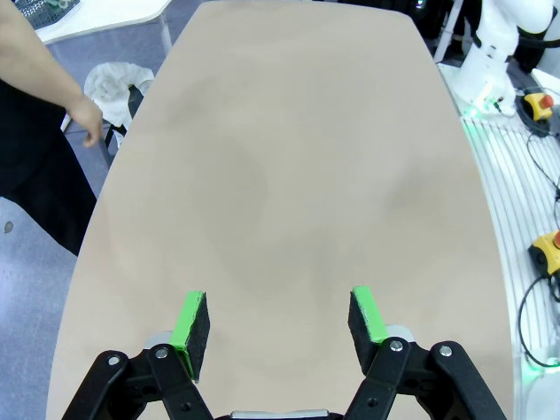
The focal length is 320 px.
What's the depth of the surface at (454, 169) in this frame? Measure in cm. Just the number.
46.7
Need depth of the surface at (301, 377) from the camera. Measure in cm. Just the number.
31.7
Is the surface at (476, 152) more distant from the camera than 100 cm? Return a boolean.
False
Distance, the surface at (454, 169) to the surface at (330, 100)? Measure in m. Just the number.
0.242
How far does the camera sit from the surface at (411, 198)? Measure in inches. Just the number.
17.2
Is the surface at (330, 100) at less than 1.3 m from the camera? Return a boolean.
True
